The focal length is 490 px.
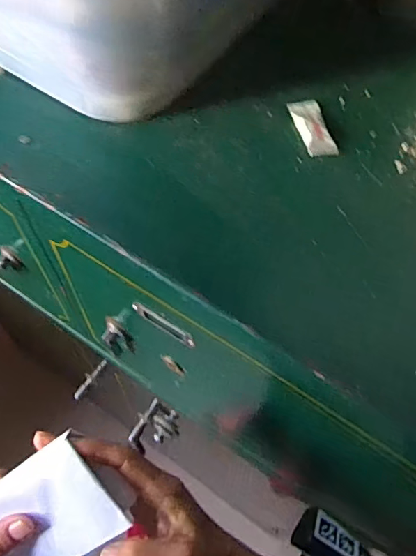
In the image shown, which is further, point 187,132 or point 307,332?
point 187,132

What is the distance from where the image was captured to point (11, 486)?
13.39 inches

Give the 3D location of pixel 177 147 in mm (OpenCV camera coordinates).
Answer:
(-23, -98, 361)

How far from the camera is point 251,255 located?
0.337m

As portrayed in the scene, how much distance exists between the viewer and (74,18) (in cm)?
29.3

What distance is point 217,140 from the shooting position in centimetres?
36.9

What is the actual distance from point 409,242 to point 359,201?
0.044 meters

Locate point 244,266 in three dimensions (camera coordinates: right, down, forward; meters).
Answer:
(0.025, -0.008, 0.335)

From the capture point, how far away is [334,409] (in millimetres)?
316

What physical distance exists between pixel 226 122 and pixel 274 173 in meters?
0.059

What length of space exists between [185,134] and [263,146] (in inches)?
2.37

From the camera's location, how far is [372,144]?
1.222 feet

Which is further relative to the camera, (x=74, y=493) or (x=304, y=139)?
(x=304, y=139)

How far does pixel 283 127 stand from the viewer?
0.376m

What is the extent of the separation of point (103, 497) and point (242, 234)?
19.8cm

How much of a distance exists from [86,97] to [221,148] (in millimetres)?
107

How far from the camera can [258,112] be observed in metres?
0.384

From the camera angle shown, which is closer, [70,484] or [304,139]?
[70,484]

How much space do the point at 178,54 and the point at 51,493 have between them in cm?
31.9

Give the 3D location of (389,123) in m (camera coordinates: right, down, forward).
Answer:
(0.142, -0.121, 0.382)

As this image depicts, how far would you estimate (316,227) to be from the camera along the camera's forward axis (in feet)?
1.122
